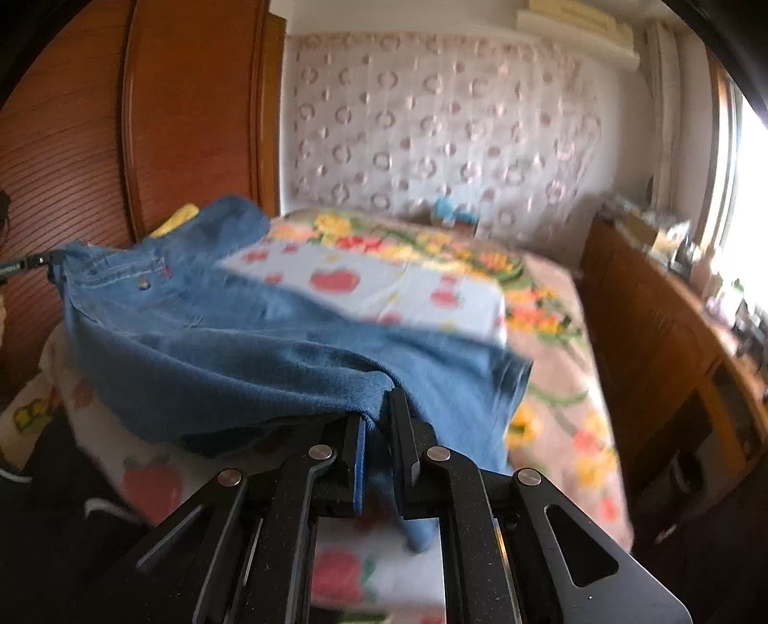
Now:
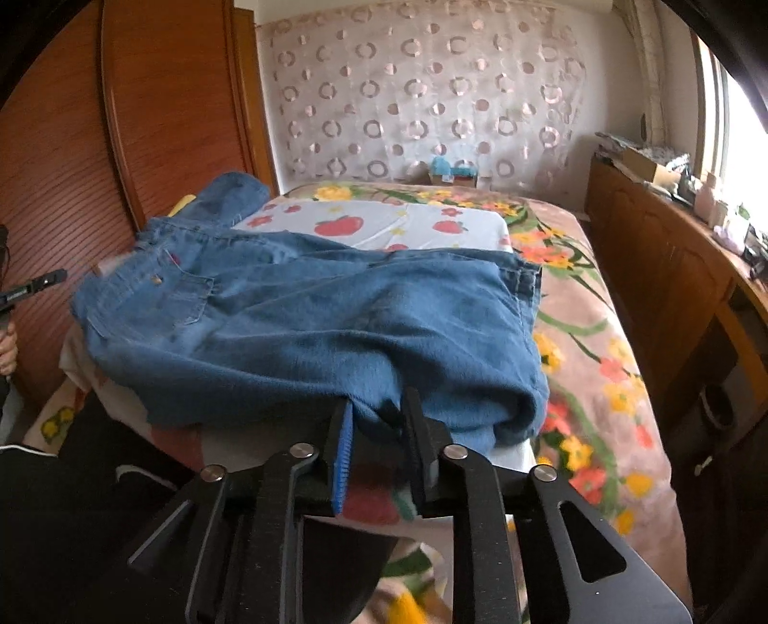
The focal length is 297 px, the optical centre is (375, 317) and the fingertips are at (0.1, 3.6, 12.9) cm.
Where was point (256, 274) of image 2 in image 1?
[248, 325]
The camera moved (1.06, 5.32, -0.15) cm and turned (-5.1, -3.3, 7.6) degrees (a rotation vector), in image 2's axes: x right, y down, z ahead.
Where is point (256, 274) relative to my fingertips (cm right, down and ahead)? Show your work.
Same point in image 1: (248, 325)
Lens distortion: too large to triangulate
Depth ≈ 29.6 cm
Right of the camera ≈ -12.7 cm
Down from the camera ≈ -4.7 cm
Offset = (right, down, depth) - fingertips = (-12.7, -4.7, 29.6) - (0.1, 3.6, 12.9) = (-12.8, -8.3, 16.7) cm
Between the fingers? no
